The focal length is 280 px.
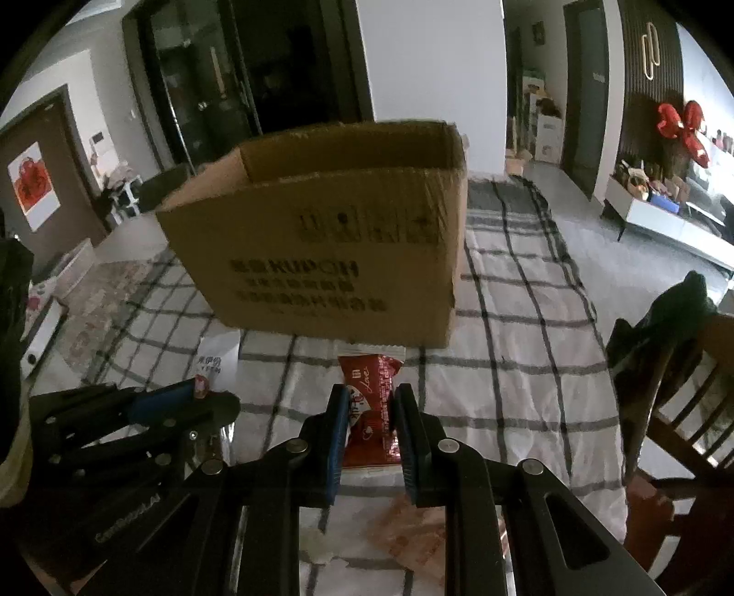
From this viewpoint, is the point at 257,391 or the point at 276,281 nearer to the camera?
the point at 276,281

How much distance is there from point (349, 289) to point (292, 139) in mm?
184

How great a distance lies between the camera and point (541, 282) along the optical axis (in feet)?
0.861

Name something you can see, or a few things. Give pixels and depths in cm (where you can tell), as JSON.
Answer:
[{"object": "red snack packet", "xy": [372, 404], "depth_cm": 11.6}, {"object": "cloth", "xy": [514, 367], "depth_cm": 20.6}, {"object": "orange snack packet", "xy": [413, 541], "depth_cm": 12.7}, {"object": "wooden chair", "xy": [684, 390]}]

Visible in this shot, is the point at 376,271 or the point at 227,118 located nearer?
the point at 376,271

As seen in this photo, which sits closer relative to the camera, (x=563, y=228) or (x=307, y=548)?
(x=307, y=548)

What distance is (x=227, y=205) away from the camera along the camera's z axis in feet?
0.496

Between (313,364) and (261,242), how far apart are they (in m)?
0.112

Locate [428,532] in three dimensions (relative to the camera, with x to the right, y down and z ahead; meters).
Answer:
(0.033, 0.127, 0.127)

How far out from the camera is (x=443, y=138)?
8.43 inches

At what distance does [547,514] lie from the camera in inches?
1.77

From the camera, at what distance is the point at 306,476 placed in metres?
0.069

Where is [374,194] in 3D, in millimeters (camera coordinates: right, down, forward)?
(2, -61, 132)

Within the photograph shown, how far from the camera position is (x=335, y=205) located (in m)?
0.141

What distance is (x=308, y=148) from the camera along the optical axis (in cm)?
24.8

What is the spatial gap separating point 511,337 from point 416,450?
0.185m

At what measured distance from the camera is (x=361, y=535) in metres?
0.141

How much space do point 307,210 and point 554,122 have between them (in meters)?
3.462
